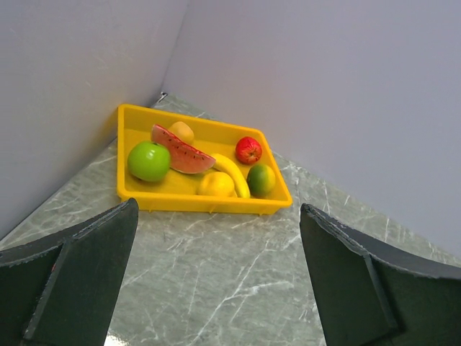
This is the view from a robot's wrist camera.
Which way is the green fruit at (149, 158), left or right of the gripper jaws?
Left
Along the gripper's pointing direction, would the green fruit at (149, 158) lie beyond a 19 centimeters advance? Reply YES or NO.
YES
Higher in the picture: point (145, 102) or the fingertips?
Point (145, 102)
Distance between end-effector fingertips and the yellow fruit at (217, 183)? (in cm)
41.4 centimeters
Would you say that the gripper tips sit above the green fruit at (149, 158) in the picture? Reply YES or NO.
NO
